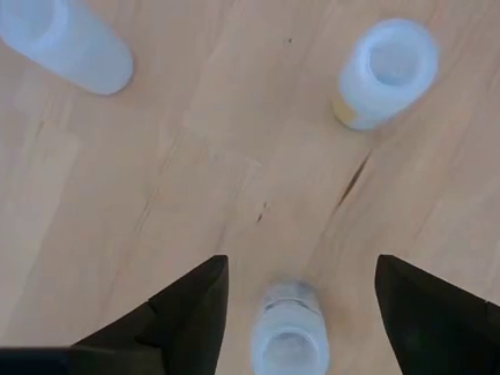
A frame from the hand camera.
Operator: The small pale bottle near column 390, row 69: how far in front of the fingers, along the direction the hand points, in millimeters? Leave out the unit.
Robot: 51
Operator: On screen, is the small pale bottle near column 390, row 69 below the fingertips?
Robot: no
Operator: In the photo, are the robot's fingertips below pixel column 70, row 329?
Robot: no
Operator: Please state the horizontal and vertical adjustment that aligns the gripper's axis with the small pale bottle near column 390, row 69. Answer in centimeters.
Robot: 3.6 right and 5.8 up
